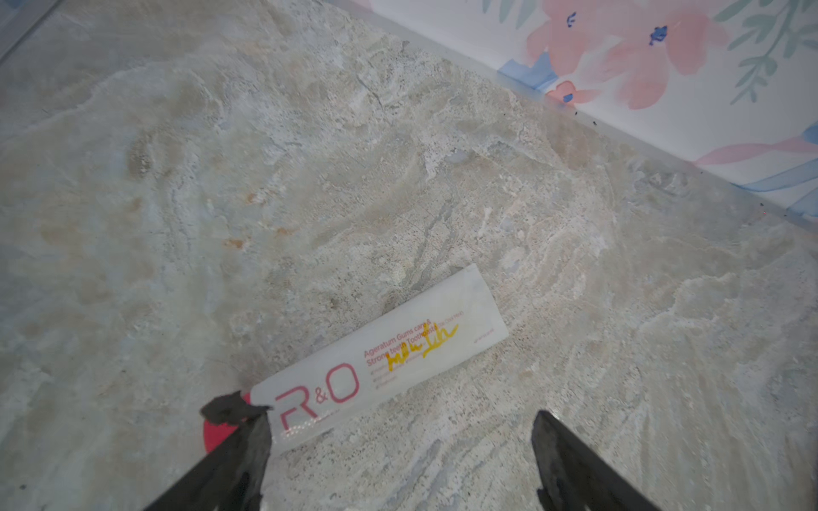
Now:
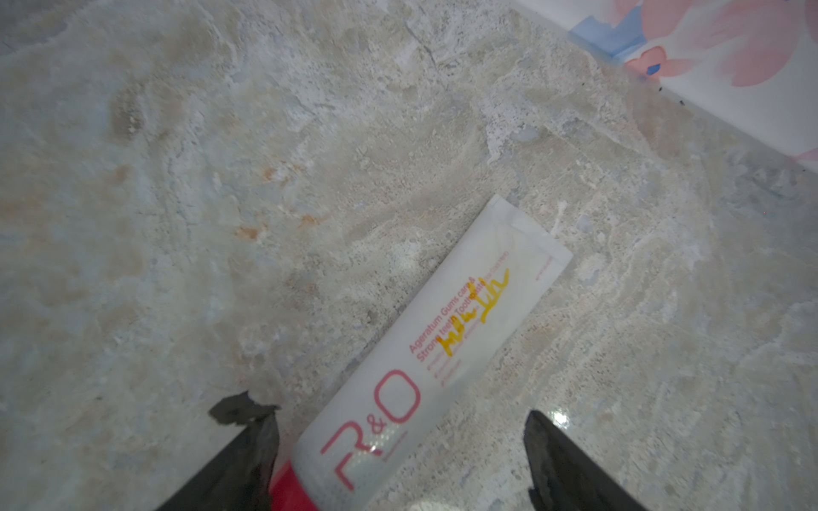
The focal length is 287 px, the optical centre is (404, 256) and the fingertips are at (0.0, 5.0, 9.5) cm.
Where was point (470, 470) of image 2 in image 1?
[414, 418]
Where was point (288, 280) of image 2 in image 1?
[267, 278]
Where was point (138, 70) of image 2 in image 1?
[147, 125]
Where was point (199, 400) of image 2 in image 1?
[199, 370]
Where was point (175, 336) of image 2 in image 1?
[180, 323]
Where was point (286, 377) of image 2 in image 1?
[267, 351]
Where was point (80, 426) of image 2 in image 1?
[110, 391]
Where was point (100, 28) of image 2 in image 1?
[117, 95]
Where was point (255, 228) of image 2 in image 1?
[240, 239]
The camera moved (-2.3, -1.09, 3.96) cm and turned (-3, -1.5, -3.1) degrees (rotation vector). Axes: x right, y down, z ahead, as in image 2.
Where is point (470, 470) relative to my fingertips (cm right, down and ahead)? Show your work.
In image 1: (414, 418)
Lens distortion: small
Without the rotation = (414, 418) rotated by (3, 1.5, 3.1) degrees = (413, 399)
Disparity in y = 399 - 470 = -71 px
Pixels from centre = 399 - 256 = 143 px
Depth = (focal length * move down - pixels from centre * move ahead) / disparity = (287 * (-1.09) - 143 * 3.96) / (-71) = (-312.83 - 566.28) / (-71) = -879.11 / (-71) = 12.4 cm
Right of the camera ~ 2.8 cm
Down from the camera ~ 8.7 cm
From the fingertips = (right, down, depth) - fingertips = (2.8, 8.7, 12.4) - (0.0, 5.0, 9.5) = (2.8, 3.7, 2.9) cm
Would the fingertips close on that exact spot? no
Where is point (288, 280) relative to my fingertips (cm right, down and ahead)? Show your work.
In image 1: (267, 278)
Lens distortion: small
Without the rotation = (267, 278) rotated by (3, 1.5, 3.1) degrees = (276, 256)
Disparity in y = 256 - 280 = -24 px
Pixels from centre = 256 - 256 = 0 px
Depth = (focal length * move down - pixels from centre * move ahead) / disparity = (287 * (-1.09) - 0 * 3.96) / (-24) = (-312.83 - 0) / (-24) = -312.83 / (-24) = 13.0 cm
Right of the camera = (x - centre x) * depth / focal length = (288 - 404) * 13.0 / 287 = -5.3 cm
Down from the camera = (y - centre y) * depth / focal length = (280 - 256) * 13.0 / 287 = 1.1 cm
From the fingertips = (right, down, depth) - fingertips = (-5.3, 1.1, 13.0) - (0.0, 5.0, 9.5) = (-5.3, -3.9, 3.5) cm
Would the fingertips close on that exact spot? no
